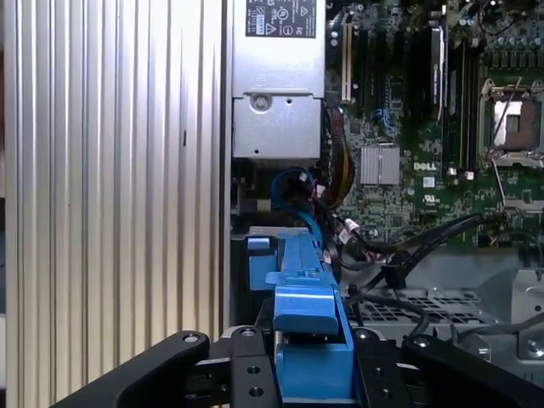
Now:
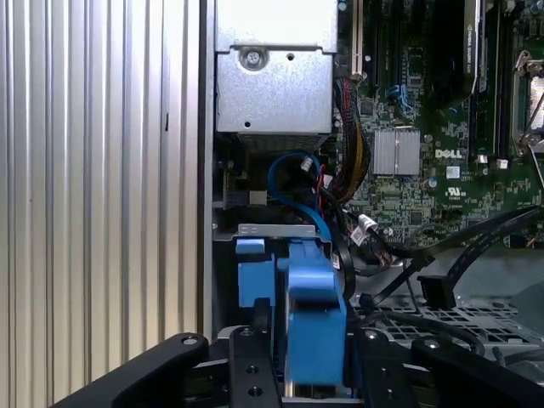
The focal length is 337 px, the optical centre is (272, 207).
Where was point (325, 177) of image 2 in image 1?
[319, 187]
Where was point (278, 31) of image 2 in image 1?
[279, 81]
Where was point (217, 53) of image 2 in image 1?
[234, 98]
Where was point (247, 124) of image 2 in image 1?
[256, 151]
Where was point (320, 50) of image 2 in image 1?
[311, 96]
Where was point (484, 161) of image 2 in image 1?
[454, 173]
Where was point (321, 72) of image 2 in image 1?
[312, 112]
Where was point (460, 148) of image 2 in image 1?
[435, 161]
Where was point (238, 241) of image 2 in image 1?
[249, 240]
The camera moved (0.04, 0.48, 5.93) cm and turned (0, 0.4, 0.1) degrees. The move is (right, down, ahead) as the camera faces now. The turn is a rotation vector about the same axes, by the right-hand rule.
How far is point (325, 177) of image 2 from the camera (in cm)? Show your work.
Same point in image 1: (319, 187)
Lens distortion: small
Corrected for the turn = (319, 187) rotated by (0, -0.4, -0.1) degrees = (317, 187)
Disparity in y = 187 - 177 = 10 px
Pixels from centre = 187 - 207 = -20 px
Depth = (focal length * move down - pixels from centre * move ahead) / disparity = (337 * 0.48 - (-20) * 5.93) / 10 = (161.76 - (-118.6)) / 10 = 280.36 / 10 = 28.0 cm
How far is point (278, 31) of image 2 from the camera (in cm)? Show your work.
Same point in image 1: (279, 81)
Lens distortion: small
Corrected for the turn = (279, 81) rotated by (0, -0.4, -0.1) degrees = (276, 81)
Disparity in y = 81 - 31 = 50 px
Pixels from centre = 81 - 207 = -126 px
Depth = (focal length * move down - pixels from centre * move ahead) / disparity = (337 * 0.48 - (-126) * 5.93) / 50 = (161.76 - (-747.18)) / 50 = 908.94 / 50 = 18.2 cm
